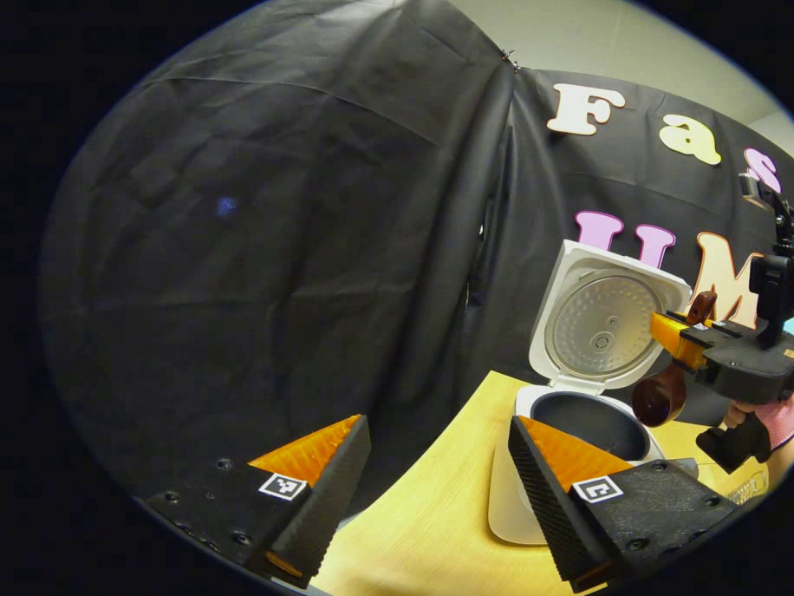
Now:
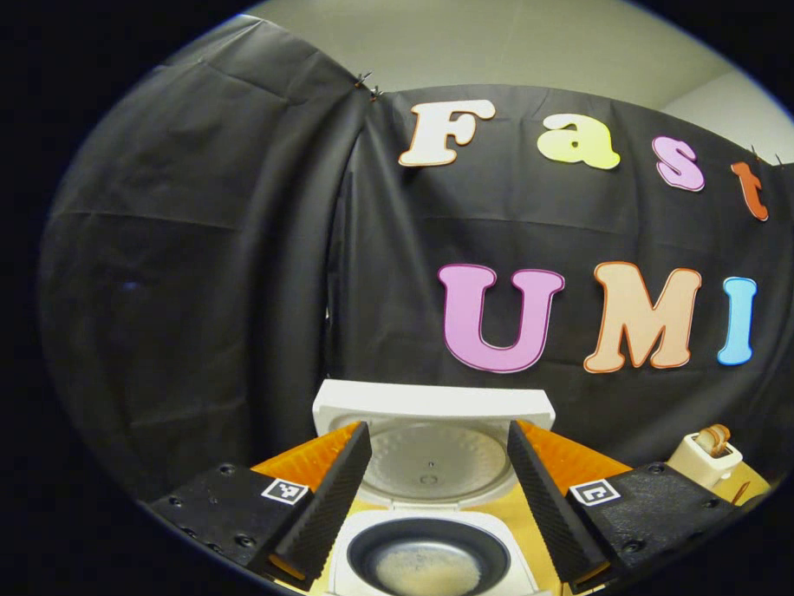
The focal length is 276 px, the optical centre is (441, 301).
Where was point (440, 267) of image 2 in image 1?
[578, 212]
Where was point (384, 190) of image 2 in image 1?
[534, 144]
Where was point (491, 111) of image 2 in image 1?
[621, 101]
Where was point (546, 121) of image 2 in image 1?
[665, 118]
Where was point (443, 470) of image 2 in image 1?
[617, 331]
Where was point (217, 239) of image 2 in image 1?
[425, 148]
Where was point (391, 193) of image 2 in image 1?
[539, 148]
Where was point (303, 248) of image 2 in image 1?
[476, 176]
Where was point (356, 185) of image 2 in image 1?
[515, 136]
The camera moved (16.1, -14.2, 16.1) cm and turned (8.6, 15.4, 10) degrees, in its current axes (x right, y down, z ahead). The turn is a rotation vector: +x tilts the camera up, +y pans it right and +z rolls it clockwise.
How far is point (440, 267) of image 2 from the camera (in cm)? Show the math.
Match in image 1: (578, 212)
Lens distortion: too large to triangulate
Depth ≈ 66.2 cm
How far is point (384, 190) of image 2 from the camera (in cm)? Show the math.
Match in image 1: (534, 144)
Lens distortion: too large to triangulate
Depth ≈ 68.3 cm
